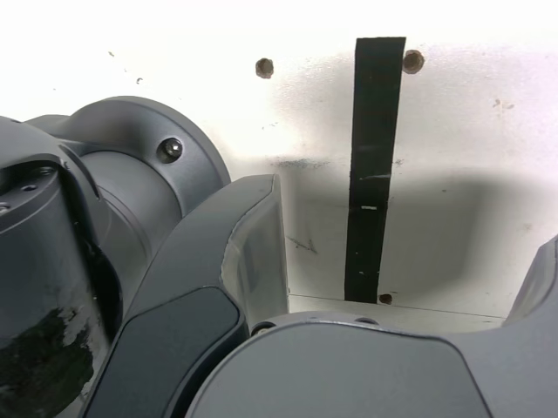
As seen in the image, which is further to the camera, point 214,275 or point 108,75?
point 108,75

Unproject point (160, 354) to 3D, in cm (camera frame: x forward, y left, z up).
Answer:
(6.3, 2.1, -2.7)

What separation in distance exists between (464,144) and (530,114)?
0.088ft

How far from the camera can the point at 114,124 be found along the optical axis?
0.545 ft

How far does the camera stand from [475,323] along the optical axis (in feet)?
0.672

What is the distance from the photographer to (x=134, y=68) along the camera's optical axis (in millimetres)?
167

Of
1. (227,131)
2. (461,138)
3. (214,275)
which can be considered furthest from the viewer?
(227,131)

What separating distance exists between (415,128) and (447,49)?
0.111 feet

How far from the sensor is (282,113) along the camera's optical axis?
6.45 inches

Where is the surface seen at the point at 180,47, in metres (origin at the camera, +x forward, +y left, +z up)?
(0.158, 0.045, 0.076)

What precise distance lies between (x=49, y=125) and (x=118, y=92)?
0.135 ft

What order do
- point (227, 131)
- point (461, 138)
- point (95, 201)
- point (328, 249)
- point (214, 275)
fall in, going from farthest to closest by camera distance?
point (328, 249)
point (227, 131)
point (461, 138)
point (95, 201)
point (214, 275)

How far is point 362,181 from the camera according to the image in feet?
0.569

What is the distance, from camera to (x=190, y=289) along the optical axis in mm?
74

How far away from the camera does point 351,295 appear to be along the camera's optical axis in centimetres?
21.3

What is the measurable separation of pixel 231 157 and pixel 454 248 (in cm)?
12.9

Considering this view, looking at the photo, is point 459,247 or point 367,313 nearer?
point 459,247

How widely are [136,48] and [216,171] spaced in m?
0.070

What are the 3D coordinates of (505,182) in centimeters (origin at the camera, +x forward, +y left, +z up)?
(15.9, -10.8, 1.3)

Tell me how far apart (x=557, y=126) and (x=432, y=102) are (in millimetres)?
53

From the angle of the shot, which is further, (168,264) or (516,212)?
(516,212)

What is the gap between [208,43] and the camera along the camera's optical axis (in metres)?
0.154

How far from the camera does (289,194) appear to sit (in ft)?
0.609
